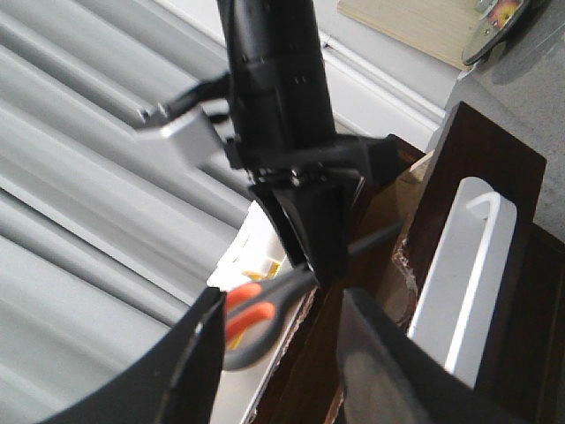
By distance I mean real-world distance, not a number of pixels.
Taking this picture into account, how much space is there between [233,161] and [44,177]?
29.14 inches

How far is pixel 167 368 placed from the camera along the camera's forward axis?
0.242 feet

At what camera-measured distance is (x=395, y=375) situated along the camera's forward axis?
0.261ft

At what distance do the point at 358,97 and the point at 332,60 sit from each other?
12.8 centimetres

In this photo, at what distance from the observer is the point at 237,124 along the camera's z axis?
0.846 feet

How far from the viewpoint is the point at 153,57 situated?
1.010 metres

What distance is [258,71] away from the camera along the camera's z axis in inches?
9.52

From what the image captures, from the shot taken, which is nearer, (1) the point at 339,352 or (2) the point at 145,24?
(1) the point at 339,352

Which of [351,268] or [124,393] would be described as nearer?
[124,393]

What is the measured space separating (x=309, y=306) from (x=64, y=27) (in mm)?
991

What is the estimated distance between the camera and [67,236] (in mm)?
798

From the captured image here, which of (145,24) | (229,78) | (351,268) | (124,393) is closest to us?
(124,393)

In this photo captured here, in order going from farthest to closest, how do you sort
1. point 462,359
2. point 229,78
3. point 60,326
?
point 60,326, point 229,78, point 462,359

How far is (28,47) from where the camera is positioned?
947 mm

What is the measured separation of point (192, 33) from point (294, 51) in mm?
947

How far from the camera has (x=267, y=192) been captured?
282mm

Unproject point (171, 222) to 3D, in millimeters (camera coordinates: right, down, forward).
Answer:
(-221, 55, 864)

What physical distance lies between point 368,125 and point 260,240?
94.3 cm

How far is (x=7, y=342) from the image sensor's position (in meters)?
0.728

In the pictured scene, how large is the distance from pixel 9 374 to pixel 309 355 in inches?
25.02

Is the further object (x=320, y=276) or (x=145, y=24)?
(x=145, y=24)

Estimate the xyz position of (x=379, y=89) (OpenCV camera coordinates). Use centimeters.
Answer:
(27.0, -29.3, 122.4)

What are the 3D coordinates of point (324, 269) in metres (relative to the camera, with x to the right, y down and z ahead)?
(0.026, 0.048, 0.276)
